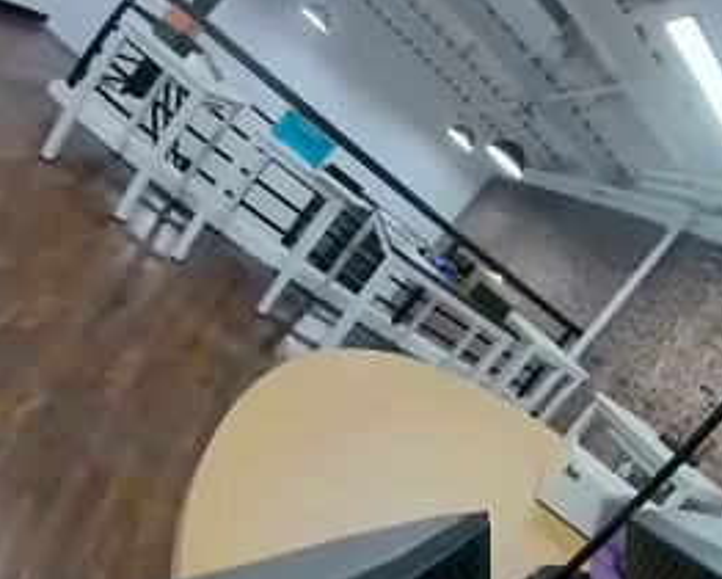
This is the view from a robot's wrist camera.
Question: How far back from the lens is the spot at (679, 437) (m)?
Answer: 2.08

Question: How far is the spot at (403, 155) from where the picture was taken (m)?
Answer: 5.19

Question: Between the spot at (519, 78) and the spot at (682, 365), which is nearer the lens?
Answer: spot at (682, 365)

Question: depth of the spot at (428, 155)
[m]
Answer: 5.16

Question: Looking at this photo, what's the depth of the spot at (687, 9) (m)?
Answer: 1.69

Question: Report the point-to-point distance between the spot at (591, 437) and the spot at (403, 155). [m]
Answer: 3.94

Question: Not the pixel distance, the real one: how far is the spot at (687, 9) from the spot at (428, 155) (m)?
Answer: 3.61

